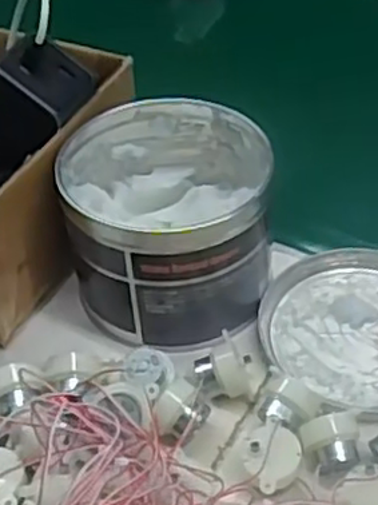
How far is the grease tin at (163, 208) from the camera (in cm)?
50.8
